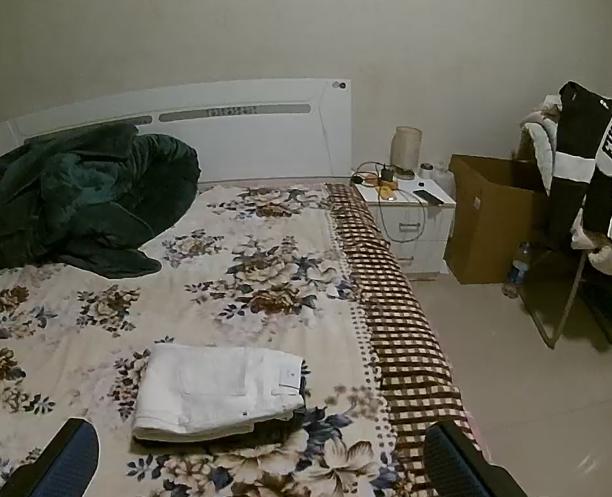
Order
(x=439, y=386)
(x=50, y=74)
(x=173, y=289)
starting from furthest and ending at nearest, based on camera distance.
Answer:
(x=50, y=74) > (x=173, y=289) > (x=439, y=386)

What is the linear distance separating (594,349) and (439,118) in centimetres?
145.1

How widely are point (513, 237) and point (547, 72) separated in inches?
40.70

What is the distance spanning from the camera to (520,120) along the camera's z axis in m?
2.012

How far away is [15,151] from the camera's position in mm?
1603

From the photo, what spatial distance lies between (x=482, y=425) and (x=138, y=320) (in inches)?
49.61

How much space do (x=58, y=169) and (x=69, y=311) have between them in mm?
570

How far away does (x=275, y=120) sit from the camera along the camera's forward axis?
182.1 cm

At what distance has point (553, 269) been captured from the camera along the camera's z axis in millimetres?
2002

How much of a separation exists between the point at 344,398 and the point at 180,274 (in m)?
0.648

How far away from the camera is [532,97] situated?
193.9cm

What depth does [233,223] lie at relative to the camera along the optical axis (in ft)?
4.798

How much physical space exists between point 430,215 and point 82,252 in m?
1.480

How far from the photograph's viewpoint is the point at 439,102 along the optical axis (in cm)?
192.1

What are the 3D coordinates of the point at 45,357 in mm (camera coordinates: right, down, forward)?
(-653, 257, 824)

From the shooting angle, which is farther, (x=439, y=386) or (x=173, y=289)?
(x=173, y=289)

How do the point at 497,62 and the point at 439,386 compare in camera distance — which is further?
the point at 497,62

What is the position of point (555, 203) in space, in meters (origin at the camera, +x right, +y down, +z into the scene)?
(1.095, -0.236, 1.511)

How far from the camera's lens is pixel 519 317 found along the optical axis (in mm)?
1854

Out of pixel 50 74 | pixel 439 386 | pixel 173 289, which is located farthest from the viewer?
pixel 50 74

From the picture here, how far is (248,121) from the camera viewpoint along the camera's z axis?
180.4cm

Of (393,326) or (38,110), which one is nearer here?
(393,326)

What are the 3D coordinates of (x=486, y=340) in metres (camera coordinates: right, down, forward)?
(0.856, 0.398, 1.706)
